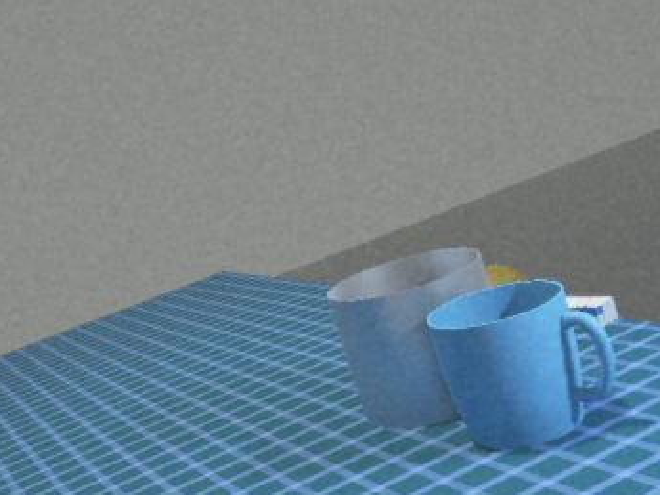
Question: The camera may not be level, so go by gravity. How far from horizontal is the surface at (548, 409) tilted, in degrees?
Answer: 81°

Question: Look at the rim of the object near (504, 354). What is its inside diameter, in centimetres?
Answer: 9.1 cm

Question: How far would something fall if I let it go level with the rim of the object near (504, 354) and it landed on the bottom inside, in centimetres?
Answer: 8.9 cm

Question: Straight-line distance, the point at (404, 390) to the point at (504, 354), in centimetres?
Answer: 12.8 cm

